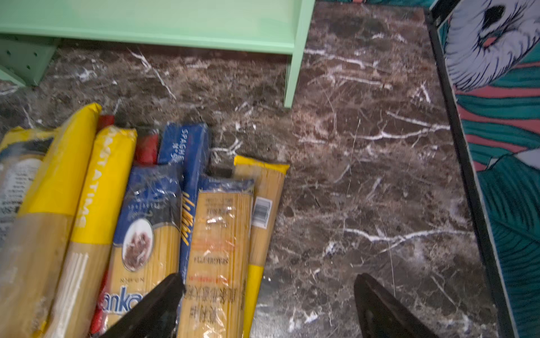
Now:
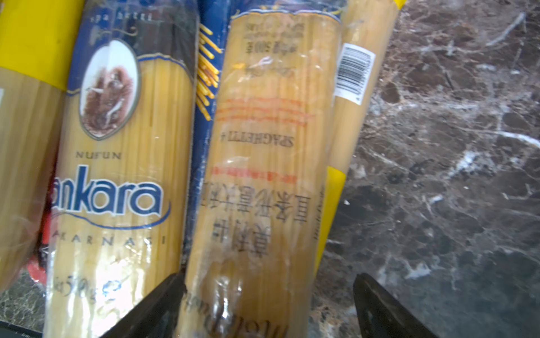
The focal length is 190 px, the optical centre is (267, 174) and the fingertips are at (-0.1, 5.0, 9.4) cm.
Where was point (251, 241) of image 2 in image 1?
[208, 316]
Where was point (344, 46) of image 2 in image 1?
[256, 199]
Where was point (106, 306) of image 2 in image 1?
out of view
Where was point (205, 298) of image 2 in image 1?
out of view
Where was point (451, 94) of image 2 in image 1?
[319, 210]
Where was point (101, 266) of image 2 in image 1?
out of view
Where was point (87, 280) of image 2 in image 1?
out of view
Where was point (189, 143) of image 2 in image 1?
[177, 261]
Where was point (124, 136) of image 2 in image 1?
[145, 268]
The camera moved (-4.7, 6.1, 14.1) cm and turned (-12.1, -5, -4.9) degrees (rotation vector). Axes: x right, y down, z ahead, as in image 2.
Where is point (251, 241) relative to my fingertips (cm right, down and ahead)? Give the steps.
In image 1: (208, 316)
Lens distortion: small
Corrected for the turn = (208, 316) rotated by (12.1, 5, 4.9) degrees = (223, 255)
Disparity in x = 223 - 251 = -28 px
Pixels from centre = 223 - 267 = -44 px
Depth = (focal length · move right - pixels from centre · move ahead) / disparity = (190 · (-4.7) - (-44) · 14.1) / (-28) = (-893 - (-620.4)) / (-28) = -272.6 / (-28) = 9.7 cm
Right of the camera ≈ -0.8 cm
Down from the camera ≈ 3.2 cm
From the fingertips = (right, down, depth) - fingertips = (-0.8, 3.2, 9.7) - (-0.1, 5.0, 9.4) = (-0.7, -1.8, 0.3) cm
Between the fingers? maybe
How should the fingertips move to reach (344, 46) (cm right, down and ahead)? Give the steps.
In image 1: (256, 199)
Lens distortion: small, but non-square pixels can throw off triangulation
Estimated depth ≈ 13.9 cm
Right of the camera ≈ 5.6 cm
Down from the camera ≈ -8.8 cm
From the fingertips = (right, down, depth) - fingertips = (5.6, -8.8, 13.9) - (-0.1, 5.0, 9.4) = (5.7, -13.8, 4.5) cm
Between the fingers? no
